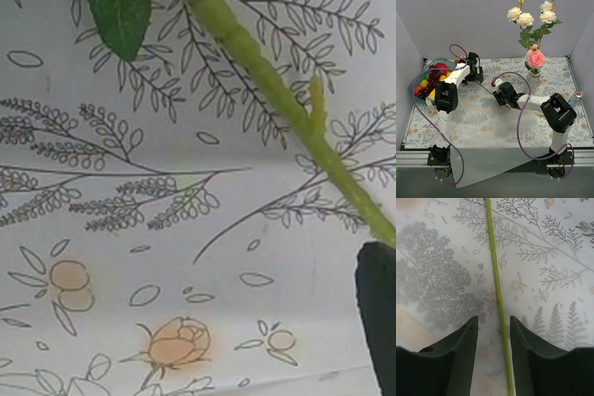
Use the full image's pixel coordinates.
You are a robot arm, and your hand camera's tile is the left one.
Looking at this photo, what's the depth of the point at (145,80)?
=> Maybe 16.1 centimetres.
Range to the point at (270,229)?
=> 18.4 centimetres from the camera.
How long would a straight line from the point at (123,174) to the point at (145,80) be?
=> 2.6 centimetres
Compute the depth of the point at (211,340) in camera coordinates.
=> Somewhere near 20.0 centimetres.
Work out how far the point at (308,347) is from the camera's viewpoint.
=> I'd say 20.4 centimetres.
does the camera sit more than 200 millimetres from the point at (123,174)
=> nope
